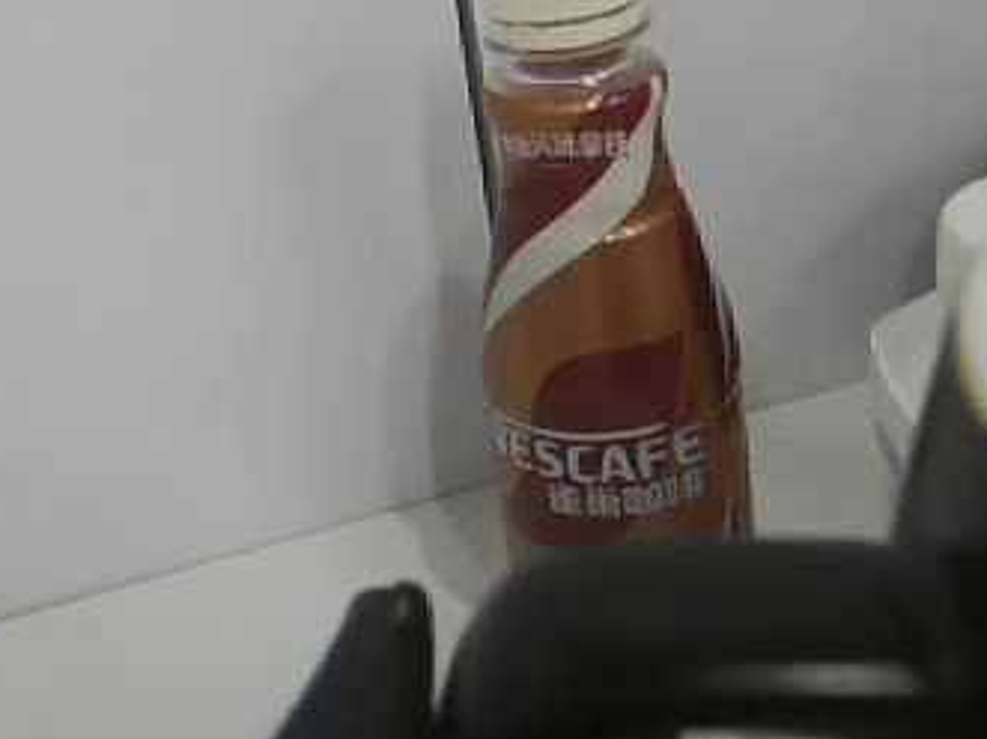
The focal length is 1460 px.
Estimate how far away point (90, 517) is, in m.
0.382
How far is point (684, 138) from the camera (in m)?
0.389
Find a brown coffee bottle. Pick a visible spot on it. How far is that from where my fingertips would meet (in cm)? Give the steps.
Where the fingertips would meet: at (469, 737), depth ≈ 12.0 cm
Brown coffee bottle: at (597, 278), depth ≈ 29.5 cm
Forward = object depth − fingertip depth = 29.5 − 12.0 = 17.5 cm
Right of the fingertips ≈ 3.0 cm
Down from the fingertips ≈ -4.1 cm
Distance = √(forward² + right² + down²) = √(17.5² + 3.0² + (-4.1)²) = 18.2 cm
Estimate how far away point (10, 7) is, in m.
0.329
